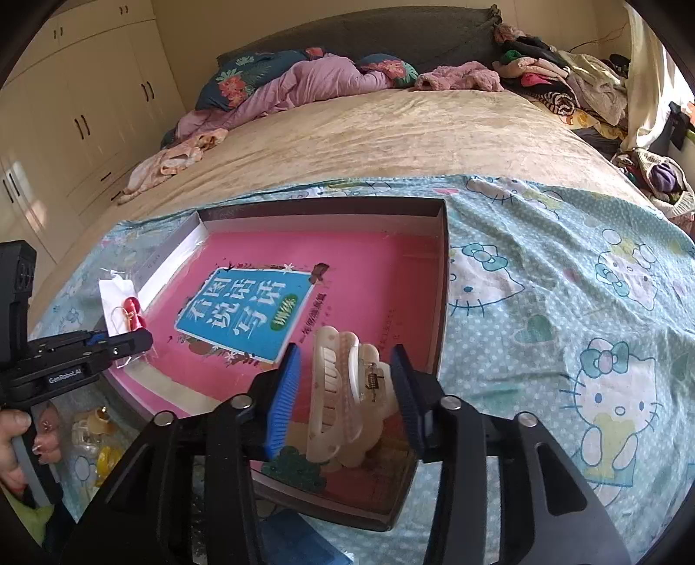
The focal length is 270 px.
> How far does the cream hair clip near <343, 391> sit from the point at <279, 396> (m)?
~0.047 m
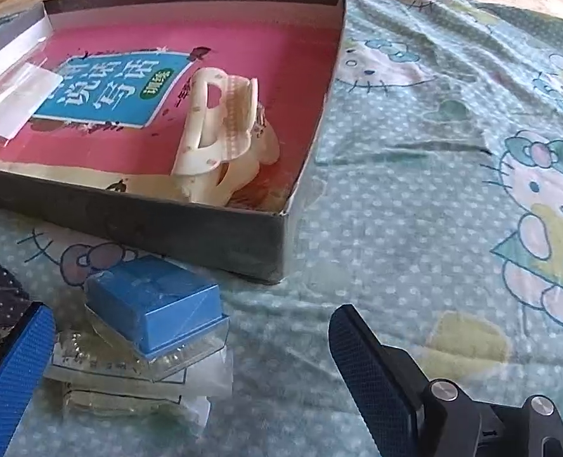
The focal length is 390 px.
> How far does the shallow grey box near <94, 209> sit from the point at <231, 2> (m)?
~0.222 m
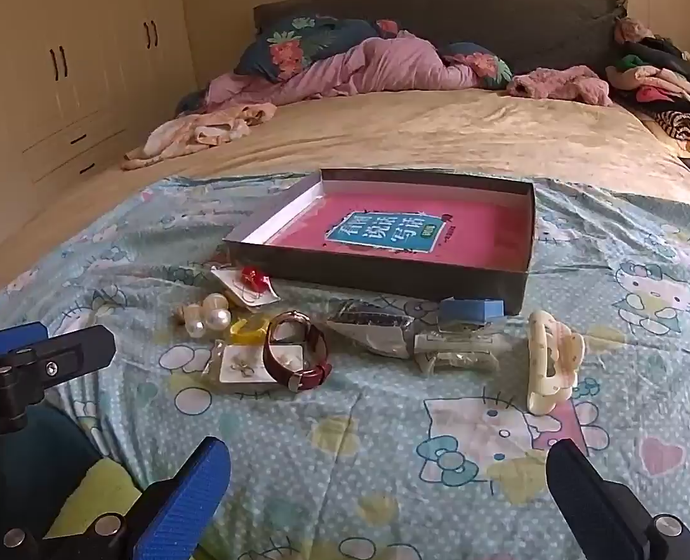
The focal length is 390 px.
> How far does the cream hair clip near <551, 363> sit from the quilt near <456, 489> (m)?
~0.108 m
